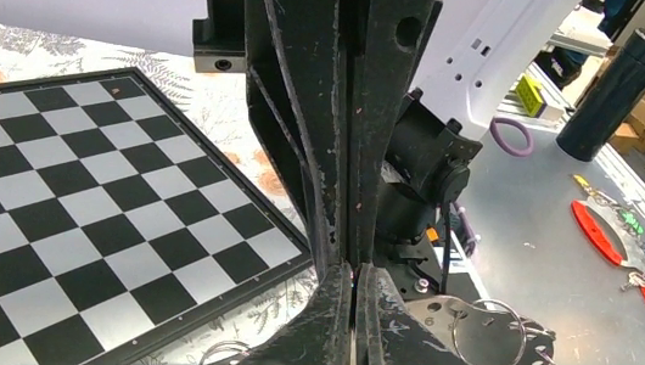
So which is further, the spot at pixel x=196, y=247 or the spot at pixel x=178, y=88? -> spot at pixel x=178, y=88
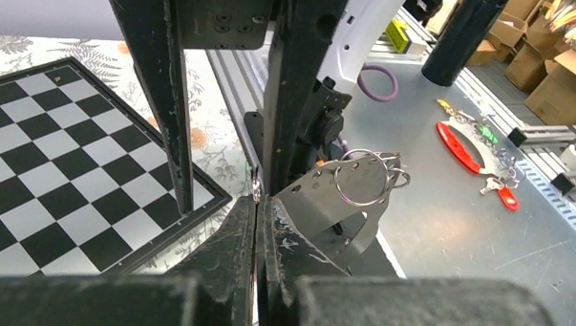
So which is further, the spot at pixel x=503, y=32 or the spot at pixel x=67, y=246? -> spot at pixel x=503, y=32
